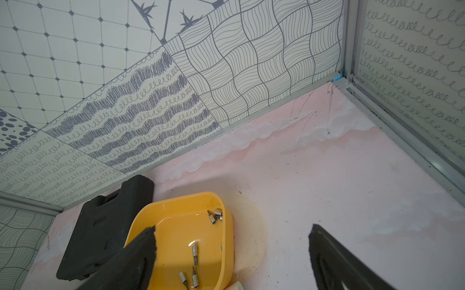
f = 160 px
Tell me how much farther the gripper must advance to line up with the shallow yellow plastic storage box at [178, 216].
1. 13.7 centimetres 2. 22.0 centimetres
2.
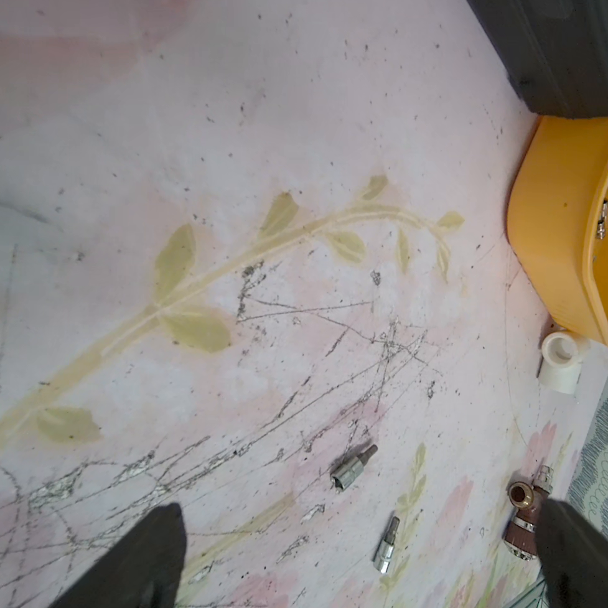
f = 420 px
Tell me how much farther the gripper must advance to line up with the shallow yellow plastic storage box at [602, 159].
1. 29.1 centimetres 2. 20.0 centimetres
2.
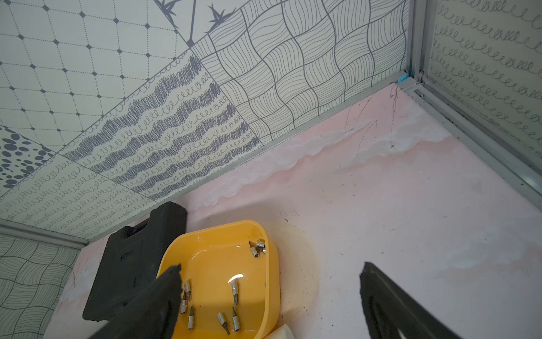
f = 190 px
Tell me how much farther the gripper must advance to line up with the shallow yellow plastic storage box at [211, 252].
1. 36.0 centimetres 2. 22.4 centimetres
2.
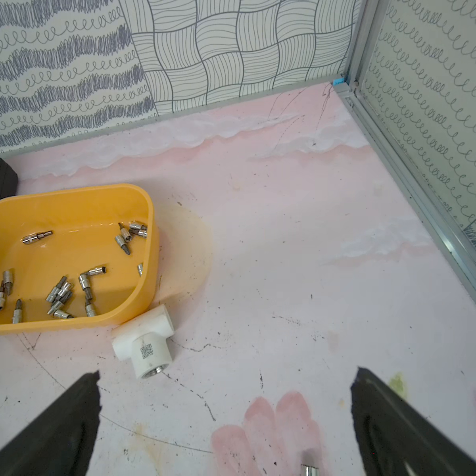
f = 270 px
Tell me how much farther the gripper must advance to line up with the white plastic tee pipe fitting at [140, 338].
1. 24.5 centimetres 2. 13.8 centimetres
2.
